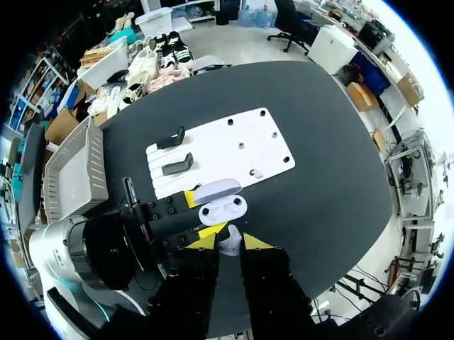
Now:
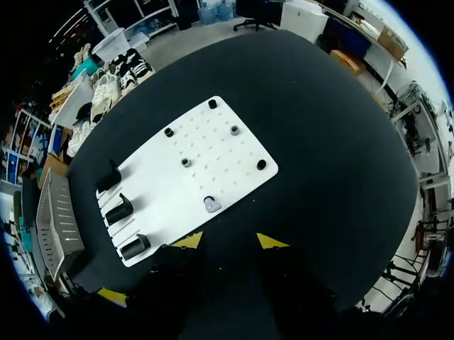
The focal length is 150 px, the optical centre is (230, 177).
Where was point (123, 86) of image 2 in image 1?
[163, 65]
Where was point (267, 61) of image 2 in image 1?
[300, 91]
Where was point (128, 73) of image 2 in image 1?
[171, 55]
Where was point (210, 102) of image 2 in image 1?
[261, 111]
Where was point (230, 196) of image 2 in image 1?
[265, 173]
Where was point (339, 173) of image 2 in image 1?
[330, 178]
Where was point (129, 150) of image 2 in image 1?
[190, 124]
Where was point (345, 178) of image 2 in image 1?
[334, 183]
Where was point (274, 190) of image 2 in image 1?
[290, 177]
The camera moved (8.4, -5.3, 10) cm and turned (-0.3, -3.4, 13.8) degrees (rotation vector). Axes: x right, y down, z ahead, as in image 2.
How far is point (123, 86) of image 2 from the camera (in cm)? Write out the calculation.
Match in image 1: (163, 65)
Lens distortion: too large to triangulate
Depth ~ 52.0 cm
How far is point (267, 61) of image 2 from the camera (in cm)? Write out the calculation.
Match in image 1: (300, 91)
Lens distortion: too large to triangulate
Depth ~ 24.4 cm
